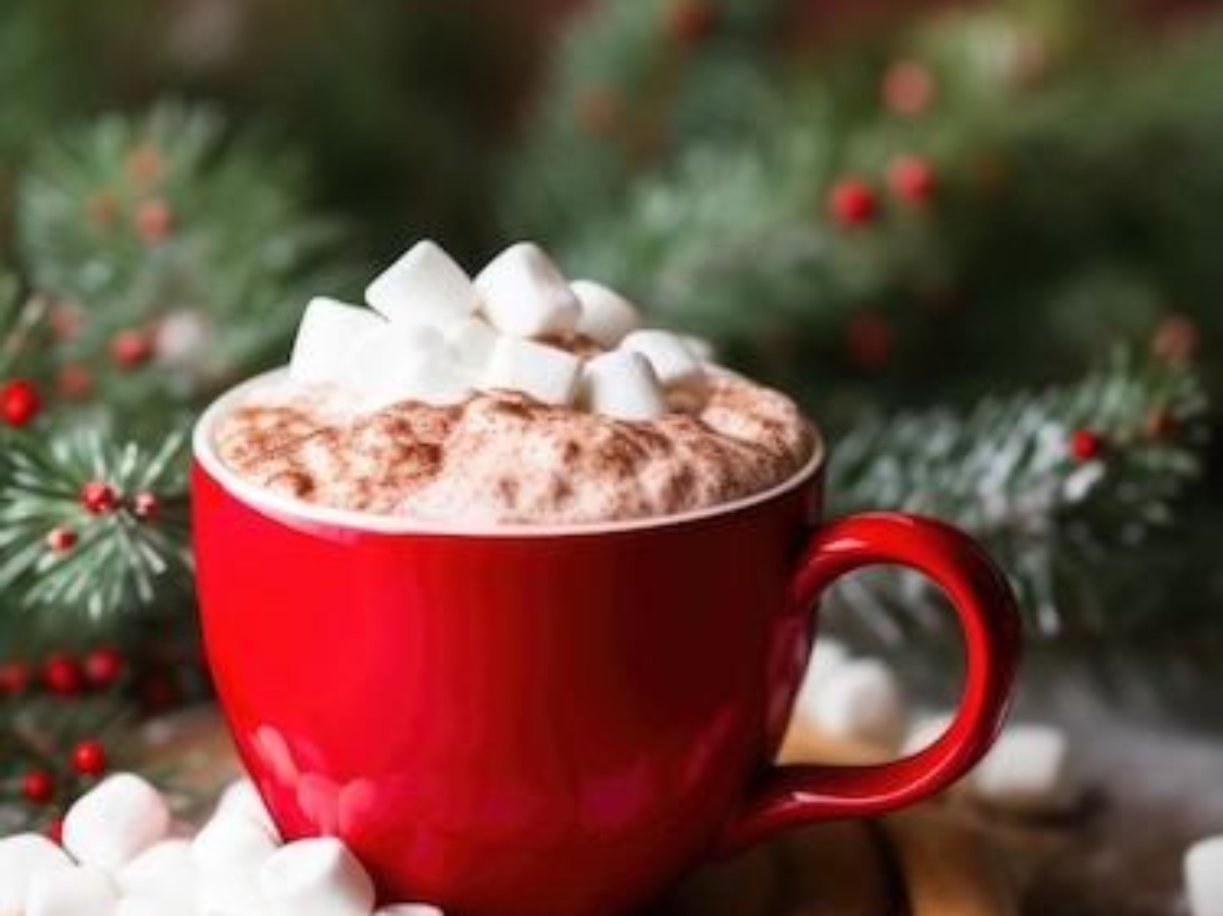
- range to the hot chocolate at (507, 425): 599 mm
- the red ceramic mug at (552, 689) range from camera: 594 mm
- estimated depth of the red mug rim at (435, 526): 586 mm
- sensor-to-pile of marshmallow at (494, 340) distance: 624 mm
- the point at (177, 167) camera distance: 734 mm
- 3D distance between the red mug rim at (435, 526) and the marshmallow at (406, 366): 36 mm
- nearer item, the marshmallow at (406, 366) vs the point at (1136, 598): the marshmallow at (406, 366)
